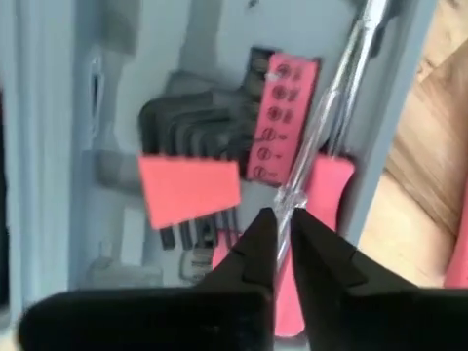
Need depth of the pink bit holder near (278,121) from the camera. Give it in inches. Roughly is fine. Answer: ~5 in
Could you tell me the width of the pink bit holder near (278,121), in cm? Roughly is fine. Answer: ~2 cm
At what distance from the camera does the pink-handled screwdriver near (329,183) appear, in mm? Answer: ~128 mm
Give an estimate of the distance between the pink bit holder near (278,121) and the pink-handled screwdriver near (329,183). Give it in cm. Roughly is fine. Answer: ~3 cm
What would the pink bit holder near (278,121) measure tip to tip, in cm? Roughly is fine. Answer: ~5 cm
